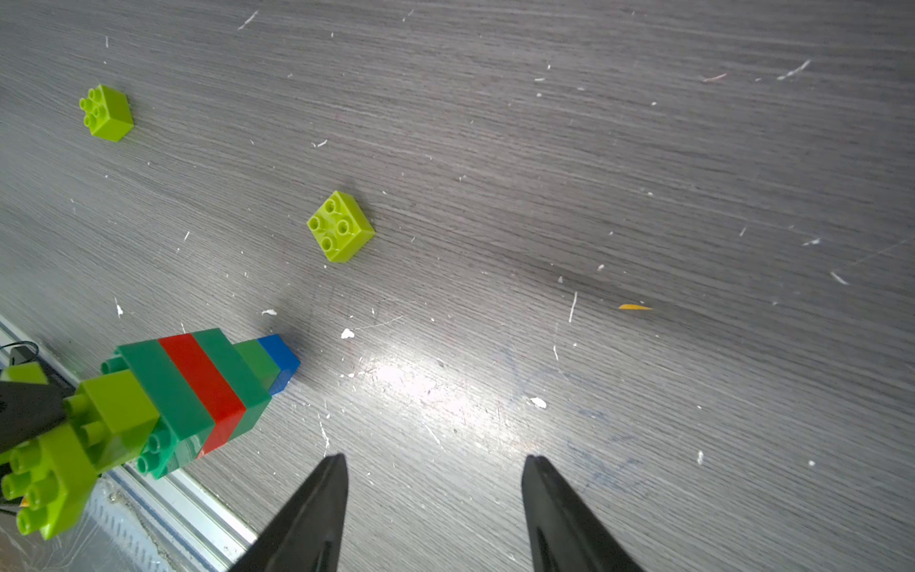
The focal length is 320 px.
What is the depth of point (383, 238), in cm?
22.4
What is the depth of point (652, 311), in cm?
16.9
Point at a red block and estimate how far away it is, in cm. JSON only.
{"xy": [214, 392], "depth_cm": 19.0}
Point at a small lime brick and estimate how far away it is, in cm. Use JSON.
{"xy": [341, 229], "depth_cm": 21.3}
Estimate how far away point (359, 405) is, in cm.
23.9
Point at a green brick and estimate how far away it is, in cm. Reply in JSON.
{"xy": [214, 342], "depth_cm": 21.2}
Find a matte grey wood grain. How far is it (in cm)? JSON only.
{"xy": [646, 183], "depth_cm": 16.7}
